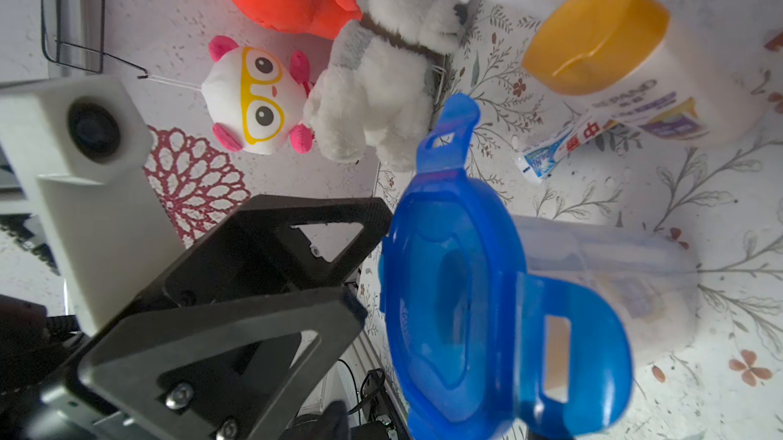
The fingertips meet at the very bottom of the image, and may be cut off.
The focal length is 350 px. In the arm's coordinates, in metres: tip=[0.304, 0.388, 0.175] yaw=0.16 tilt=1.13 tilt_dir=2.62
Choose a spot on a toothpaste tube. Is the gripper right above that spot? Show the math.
Toothpaste tube: at (540, 157)
Spot straight below the gripper: (706, 360)
Error right in the image ≈ -0.084 m
Error up in the image ≈ 0.119 m
Image right, in the arm's axes = (cos(yaw), sin(yaw)) = (cos(0.16), sin(0.16)) = (0.987, 0.159)
Image up, in the arm's axes = (-sin(yaw), cos(yaw)) = (-0.159, 0.987)
Move = error right × image right + error up × image up = -0.084 × (0.987, 0.159) + 0.119 × (-0.159, 0.987) = (-0.102, 0.104) m
Goal = tip + move = (0.304, 0.388) + (-0.102, 0.104) = (0.202, 0.492) m
Distance to move = √((-0.102)² + 0.104²) = 0.146 m
Lined up (within 0.02 m)? 0.146 ≥ 0.02, so no
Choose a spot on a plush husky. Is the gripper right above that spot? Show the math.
Plush husky: at (370, 98)
Spot straight below the gripper: (706, 360)
Error right in the image ≈ -0.246 m
Error up in the image ≈ 0.212 m
Image right, in the arm's axes = (cos(yaw), sin(yaw)) = (cos(0.16), sin(0.16)) = (0.987, 0.159)
Image up, in the arm's axes = (-sin(yaw), cos(yaw)) = (-0.159, 0.987)
Move = error right × image right + error up × image up = -0.246 × (0.987, 0.159) + 0.212 × (-0.159, 0.987) = (-0.277, 0.170) m
Goal = tip + move = (0.304, 0.388) + (-0.277, 0.170) = (0.027, 0.558) m
Distance to move = √((-0.277)² + 0.170²) = 0.325 m
Lined up (within 0.02 m)? 0.325 ≥ 0.02, so no
